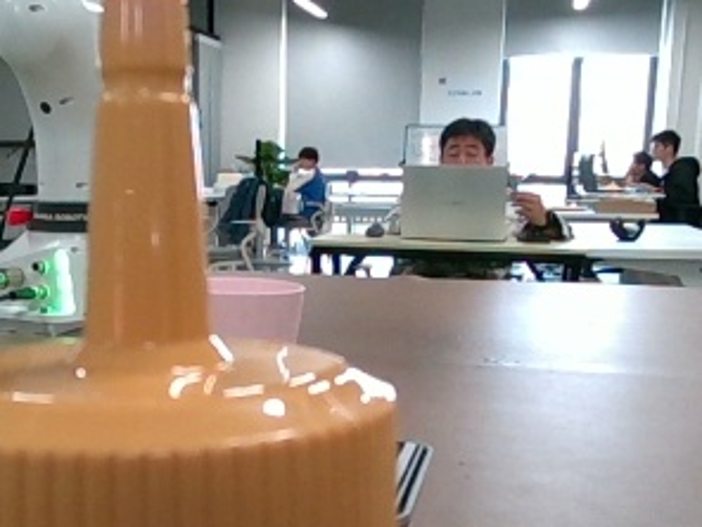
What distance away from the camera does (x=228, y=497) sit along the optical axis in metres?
0.074

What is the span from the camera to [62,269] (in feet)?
3.470

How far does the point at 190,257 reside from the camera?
9.4 cm

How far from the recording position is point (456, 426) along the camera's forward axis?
0.695 m

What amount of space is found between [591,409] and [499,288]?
0.847 meters

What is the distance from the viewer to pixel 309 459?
78 millimetres

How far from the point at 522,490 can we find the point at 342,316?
2.206 feet

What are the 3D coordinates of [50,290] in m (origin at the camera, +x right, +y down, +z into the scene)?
(-0.355, 0.032, 1.058)

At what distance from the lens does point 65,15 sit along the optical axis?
39.81 inches

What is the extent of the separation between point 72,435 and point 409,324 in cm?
111.3

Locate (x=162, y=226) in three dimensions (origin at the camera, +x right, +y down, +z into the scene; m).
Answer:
(-0.019, -0.004, 0.093)

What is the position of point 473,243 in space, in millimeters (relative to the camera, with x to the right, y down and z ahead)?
(353, -53, 2773)

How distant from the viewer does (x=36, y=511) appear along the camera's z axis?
7.2 cm

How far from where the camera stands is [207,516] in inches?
2.86

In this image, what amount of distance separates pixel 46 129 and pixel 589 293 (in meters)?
0.922

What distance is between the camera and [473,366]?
91.5 centimetres

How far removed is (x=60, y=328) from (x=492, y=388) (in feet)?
1.655
